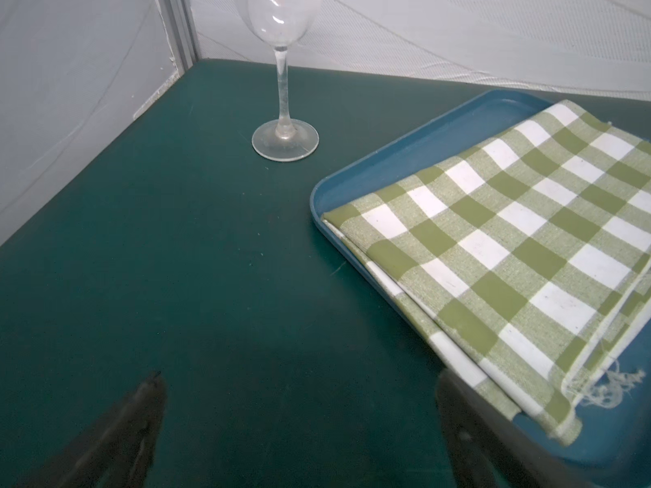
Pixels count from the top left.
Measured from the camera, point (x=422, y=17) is 35.1 cm away.
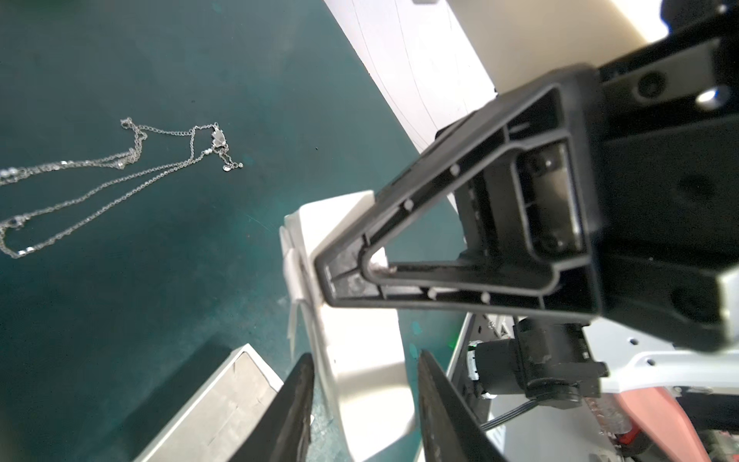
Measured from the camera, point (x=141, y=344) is 16.6 cm away.
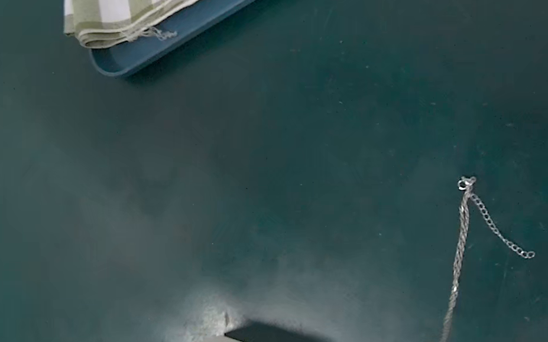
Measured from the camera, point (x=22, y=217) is 39.3 cm away.
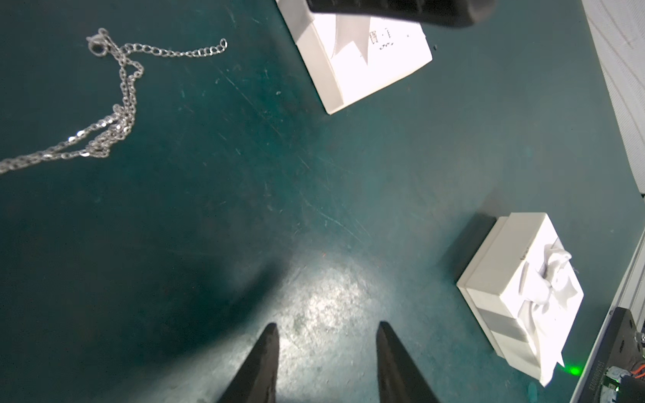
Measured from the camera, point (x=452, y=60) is 19.2 cm away.
